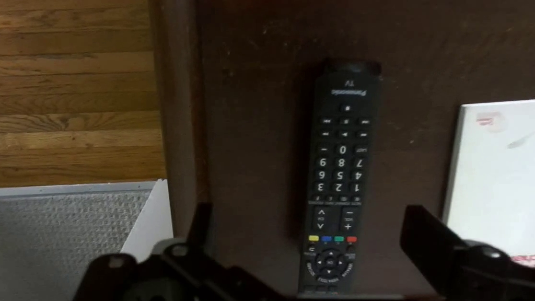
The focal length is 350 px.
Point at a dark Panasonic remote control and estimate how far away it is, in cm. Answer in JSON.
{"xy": [347, 86], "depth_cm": 26.1}
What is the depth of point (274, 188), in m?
0.336
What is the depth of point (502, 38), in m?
0.282
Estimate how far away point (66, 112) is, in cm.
100.2
